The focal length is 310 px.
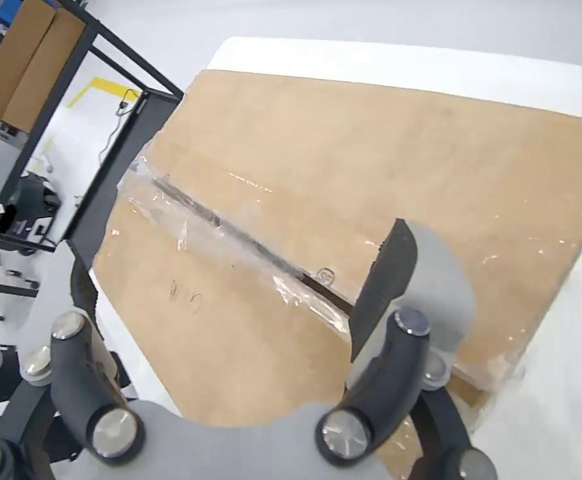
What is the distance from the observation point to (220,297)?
207 mm

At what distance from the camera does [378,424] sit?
2.66 inches

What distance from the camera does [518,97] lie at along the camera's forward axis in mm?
307

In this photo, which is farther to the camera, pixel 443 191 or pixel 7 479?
pixel 443 191

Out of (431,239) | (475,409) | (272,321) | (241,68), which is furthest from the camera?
(241,68)

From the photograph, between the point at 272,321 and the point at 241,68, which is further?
the point at 241,68

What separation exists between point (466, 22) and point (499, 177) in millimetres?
1143

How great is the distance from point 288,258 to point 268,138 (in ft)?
0.295

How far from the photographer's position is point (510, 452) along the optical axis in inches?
10.07

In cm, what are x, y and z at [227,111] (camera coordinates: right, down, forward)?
(-5.4, -10.4, 25.4)

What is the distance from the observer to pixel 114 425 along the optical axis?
5.9 cm

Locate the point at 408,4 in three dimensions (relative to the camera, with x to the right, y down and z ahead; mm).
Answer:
(429, -834, 1097)

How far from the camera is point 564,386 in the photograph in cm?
25.0

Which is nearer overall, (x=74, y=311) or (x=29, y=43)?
(x=74, y=311)

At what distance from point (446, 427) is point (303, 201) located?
0.131 meters

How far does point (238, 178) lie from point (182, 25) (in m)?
2.256

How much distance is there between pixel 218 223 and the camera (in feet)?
0.734

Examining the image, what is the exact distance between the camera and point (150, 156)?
0.294 metres

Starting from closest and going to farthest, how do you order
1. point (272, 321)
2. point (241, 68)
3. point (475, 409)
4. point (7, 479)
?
point (7, 479) < point (475, 409) < point (272, 321) < point (241, 68)

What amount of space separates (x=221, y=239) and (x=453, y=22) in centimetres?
118.4

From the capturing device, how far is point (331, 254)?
175 millimetres

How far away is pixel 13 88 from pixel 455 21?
1.280 meters

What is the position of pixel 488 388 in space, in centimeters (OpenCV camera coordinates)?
(7.5, 5.8, 13.4)
